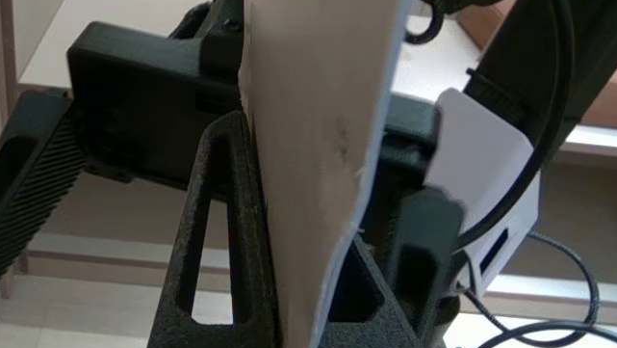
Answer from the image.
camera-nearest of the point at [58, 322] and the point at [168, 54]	The point at [168, 54]
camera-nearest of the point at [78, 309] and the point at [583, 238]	The point at [78, 309]
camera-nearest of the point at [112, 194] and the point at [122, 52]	The point at [122, 52]
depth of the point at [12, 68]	0.88 metres
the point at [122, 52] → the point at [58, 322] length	0.98 metres
